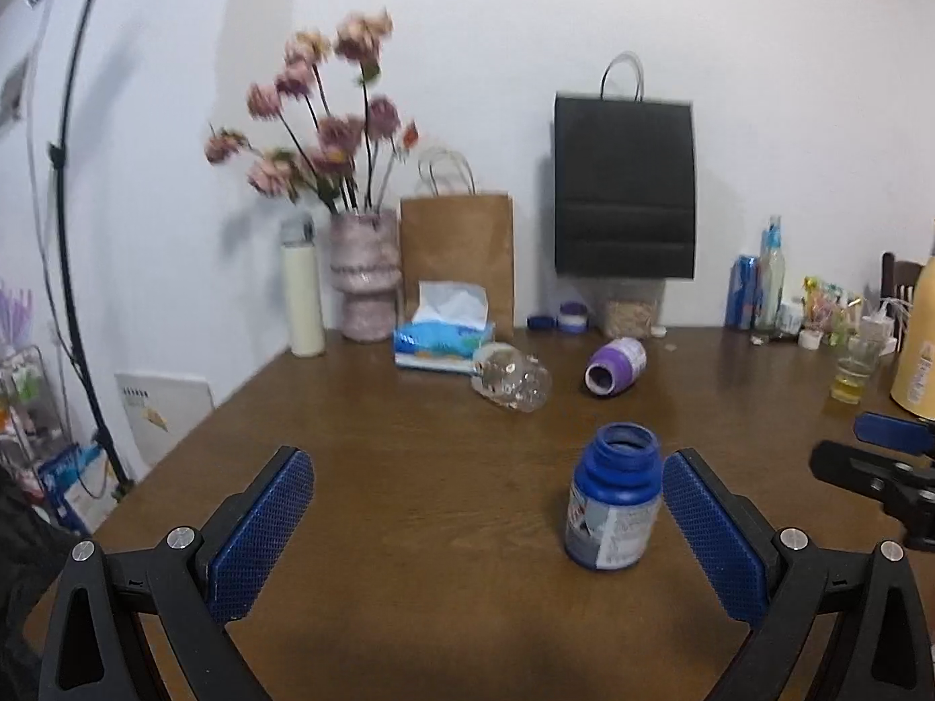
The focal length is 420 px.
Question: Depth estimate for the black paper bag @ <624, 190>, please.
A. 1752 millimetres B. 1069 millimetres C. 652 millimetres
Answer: C.

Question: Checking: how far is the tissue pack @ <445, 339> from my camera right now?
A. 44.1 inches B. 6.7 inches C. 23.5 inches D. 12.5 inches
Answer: C.

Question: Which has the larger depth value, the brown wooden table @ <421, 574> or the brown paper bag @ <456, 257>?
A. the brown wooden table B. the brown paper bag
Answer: B.

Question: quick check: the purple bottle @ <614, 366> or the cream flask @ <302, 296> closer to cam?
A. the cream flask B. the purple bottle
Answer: B.

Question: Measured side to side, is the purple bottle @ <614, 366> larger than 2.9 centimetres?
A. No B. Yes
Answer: B.

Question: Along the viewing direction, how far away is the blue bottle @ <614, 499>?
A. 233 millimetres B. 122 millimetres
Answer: A.

